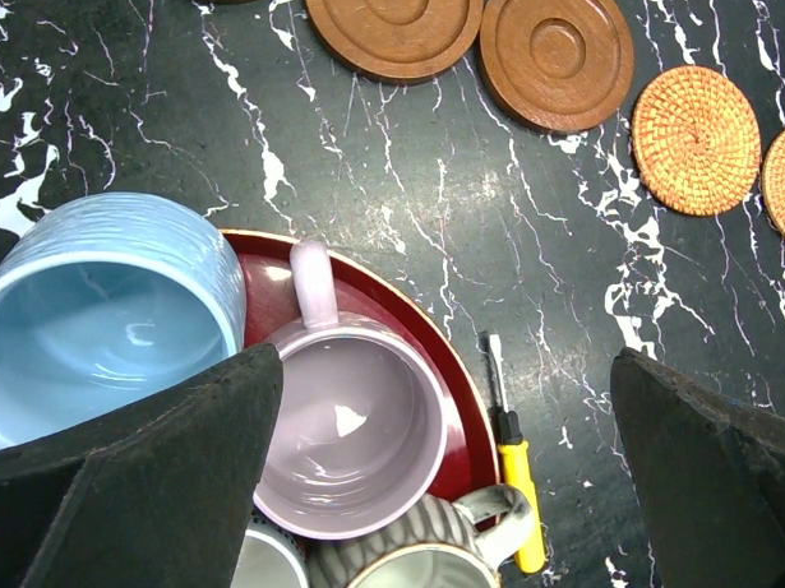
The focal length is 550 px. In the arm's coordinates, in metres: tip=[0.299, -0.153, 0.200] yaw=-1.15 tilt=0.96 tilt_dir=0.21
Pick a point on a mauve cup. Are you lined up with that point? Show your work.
Mauve cup: at (356, 450)
Spot straight below the gripper: (385, 339)
Gap right in the image ≈ -0.007 m
Gap up in the image ≈ -0.058 m
Image right, in the arm's axes = (cos(yaw), sin(yaw)) = (cos(-1.15), sin(-1.15)) = (0.408, -0.913)
Image up, in the arm's axes = (-sin(yaw), cos(yaw)) = (0.913, 0.408)
Move = gap right × image right + gap up × image up = -0.007 × (0.408, -0.913) + (-0.058) × (0.913, 0.408) = (-0.056, -0.017) m
Target = tip + move = (0.299, -0.153) + (-0.056, -0.017) = (0.243, -0.170) m
Length of the move = √((-0.056)² + (-0.017)²) = 0.059 m
Lined up (within 0.02 m)? 0.059 ≥ 0.02, so no
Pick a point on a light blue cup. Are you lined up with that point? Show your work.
Light blue cup: at (104, 314)
Spot straight below the gripper: (385, 339)
Gap right in the image ≈ -0.129 m
Gap up in the image ≈ 0.011 m
Image right, in the arm's axes = (cos(yaw), sin(yaw)) = (cos(-1.15), sin(-1.15)) = (0.408, -0.913)
Image up, in the arm's axes = (-sin(yaw), cos(yaw)) = (0.913, 0.408)
Move = gap right × image right + gap up × image up = -0.129 × (0.408, -0.913) + 0.011 × (0.913, 0.408) = (-0.043, 0.122) m
Target = tip + move = (0.299, -0.153) + (-0.043, 0.122) = (0.256, -0.031) m
Length of the move = √((-0.043)² + 0.122²) = 0.129 m
Lined up (within 0.02 m)? 0.129 ≥ 0.02, so no
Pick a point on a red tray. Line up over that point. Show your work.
Red tray: at (366, 295)
Spot straight below the gripper: (385, 339)
Gap right in the image ≈ 0.002 m
Gap up in the image ≈ 0.022 m
Image right, in the arm's axes = (cos(yaw), sin(yaw)) = (cos(-1.15), sin(-1.15)) = (0.408, -0.913)
Image up, in the arm's axes = (-sin(yaw), cos(yaw)) = (0.913, 0.408)
Move = gap right × image right + gap up × image up = 0.002 × (0.408, -0.913) + 0.022 × (0.913, 0.408) = (0.021, 0.007) m
Target = tip + move = (0.299, -0.153) + (0.021, 0.007) = (0.320, -0.146) m
Length of the move = √(0.021² + 0.007²) = 0.022 m
Already lined up (within 0.02 m)? 0.022 ≥ 0.02, so no
